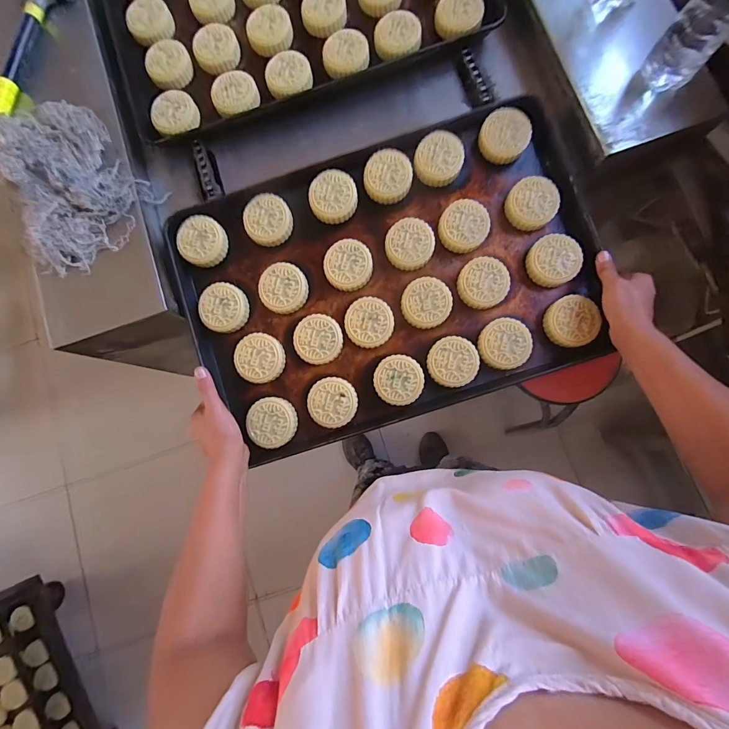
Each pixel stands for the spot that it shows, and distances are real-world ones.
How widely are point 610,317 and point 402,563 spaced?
0.419 meters

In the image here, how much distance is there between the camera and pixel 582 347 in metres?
0.526

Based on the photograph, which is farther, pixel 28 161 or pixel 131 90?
pixel 131 90

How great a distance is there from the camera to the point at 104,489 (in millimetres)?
1431

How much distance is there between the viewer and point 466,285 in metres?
0.531

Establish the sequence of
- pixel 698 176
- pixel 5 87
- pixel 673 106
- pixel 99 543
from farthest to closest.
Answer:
pixel 99 543
pixel 698 176
pixel 5 87
pixel 673 106

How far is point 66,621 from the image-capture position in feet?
4.332

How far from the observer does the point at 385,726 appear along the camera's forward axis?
0.556 feet

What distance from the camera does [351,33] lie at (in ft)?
1.870

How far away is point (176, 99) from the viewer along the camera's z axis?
1.906ft

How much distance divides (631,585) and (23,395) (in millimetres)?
1851

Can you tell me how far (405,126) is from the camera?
1.896ft

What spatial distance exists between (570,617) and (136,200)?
2.284 ft

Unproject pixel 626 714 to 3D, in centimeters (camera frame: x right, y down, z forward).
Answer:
(11.1, 14.8, 15.7)

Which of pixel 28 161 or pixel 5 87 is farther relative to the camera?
pixel 5 87

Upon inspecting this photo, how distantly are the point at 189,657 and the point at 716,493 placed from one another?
52.8 centimetres

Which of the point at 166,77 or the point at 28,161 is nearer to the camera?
the point at 28,161

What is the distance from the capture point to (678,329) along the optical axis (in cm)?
94.0

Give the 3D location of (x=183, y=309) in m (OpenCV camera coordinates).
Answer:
(-0.270, -0.082, 0.552)

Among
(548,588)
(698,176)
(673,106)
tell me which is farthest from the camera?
(698,176)

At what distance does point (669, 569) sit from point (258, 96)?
0.741 metres

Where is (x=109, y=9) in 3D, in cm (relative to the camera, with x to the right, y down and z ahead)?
(-41.7, -58.1, 60.7)
